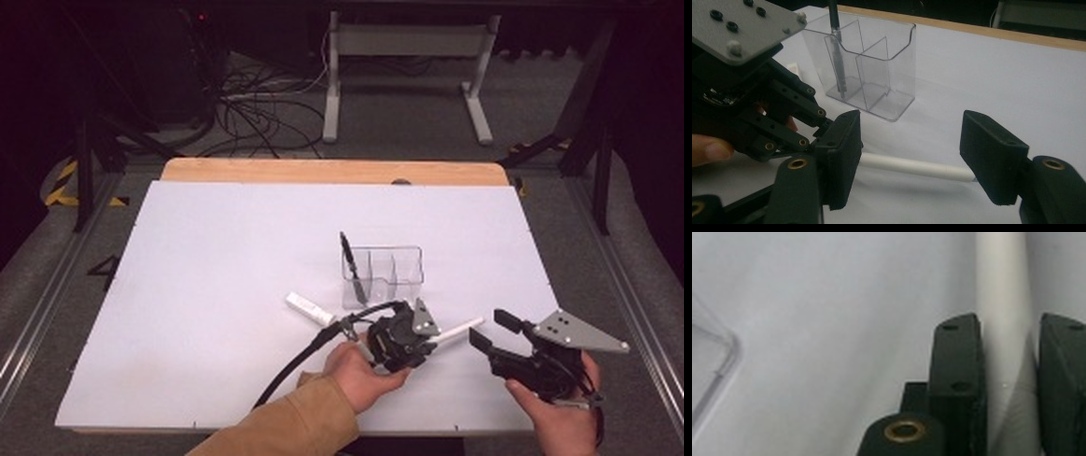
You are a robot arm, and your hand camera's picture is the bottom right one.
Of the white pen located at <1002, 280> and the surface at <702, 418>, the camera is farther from the surface at <702, 418>.
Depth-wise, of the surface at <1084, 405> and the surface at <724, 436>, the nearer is the surface at <1084, 405>.
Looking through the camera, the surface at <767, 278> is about 16.5 centimetres away.
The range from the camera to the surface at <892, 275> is 15.7 centimetres.
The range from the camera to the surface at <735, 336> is 15.6 centimetres.
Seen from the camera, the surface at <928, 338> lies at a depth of 14.5 centimetres.
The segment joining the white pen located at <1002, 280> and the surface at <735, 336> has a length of 8.8 centimetres.
